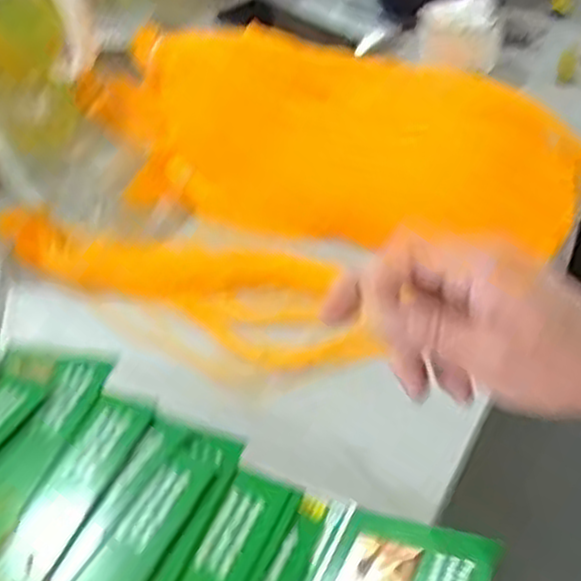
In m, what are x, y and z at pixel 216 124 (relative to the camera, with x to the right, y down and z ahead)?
(-0.063, -0.142, 0.698)

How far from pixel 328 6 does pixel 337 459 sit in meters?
0.572

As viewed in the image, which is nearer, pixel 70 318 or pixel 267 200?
pixel 70 318

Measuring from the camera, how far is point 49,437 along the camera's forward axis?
0.439 m

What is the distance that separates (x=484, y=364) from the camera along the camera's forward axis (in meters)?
0.338

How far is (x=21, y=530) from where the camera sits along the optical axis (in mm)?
399

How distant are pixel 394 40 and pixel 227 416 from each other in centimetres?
51.7

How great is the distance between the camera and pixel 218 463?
1.415 feet

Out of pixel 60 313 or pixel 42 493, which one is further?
pixel 60 313

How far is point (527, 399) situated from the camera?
0.336 meters

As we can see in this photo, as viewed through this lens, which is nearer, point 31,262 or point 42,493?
point 42,493

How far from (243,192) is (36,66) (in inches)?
9.50

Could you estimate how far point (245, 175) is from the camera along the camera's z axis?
2.257ft

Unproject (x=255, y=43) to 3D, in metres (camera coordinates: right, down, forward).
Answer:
(-0.029, -0.209, 0.691)

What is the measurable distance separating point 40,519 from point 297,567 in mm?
132

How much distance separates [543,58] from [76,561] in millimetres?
715

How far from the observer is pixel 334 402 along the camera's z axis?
53.6 cm

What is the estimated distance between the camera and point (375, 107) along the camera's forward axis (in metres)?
0.654

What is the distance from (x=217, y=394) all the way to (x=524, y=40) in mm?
545

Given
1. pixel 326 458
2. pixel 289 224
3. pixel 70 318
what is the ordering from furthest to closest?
pixel 289 224 > pixel 70 318 > pixel 326 458

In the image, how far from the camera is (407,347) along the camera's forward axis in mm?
354

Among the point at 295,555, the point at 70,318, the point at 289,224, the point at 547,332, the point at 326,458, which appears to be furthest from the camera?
the point at 289,224

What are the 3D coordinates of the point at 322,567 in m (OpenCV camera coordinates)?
(0.016, 0.140, 0.398)
